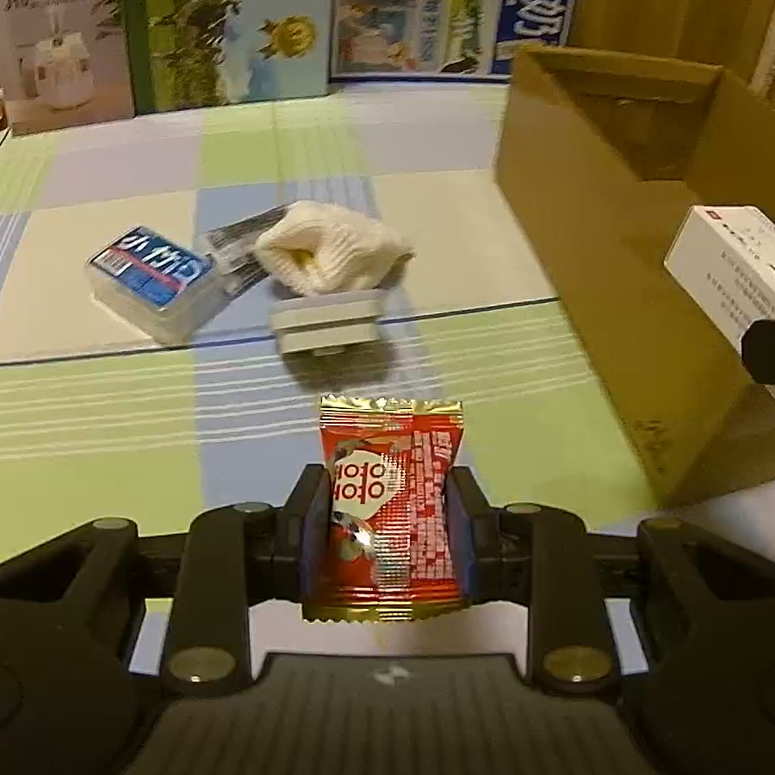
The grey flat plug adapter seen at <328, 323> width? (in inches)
1.2in
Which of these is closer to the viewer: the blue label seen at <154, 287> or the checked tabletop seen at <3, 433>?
The checked tabletop
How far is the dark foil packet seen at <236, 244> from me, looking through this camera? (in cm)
42.7cm
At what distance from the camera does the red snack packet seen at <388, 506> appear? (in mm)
151mm
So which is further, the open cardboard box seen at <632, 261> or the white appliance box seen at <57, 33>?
The white appliance box
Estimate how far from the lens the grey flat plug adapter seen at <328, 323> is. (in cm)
35.3cm
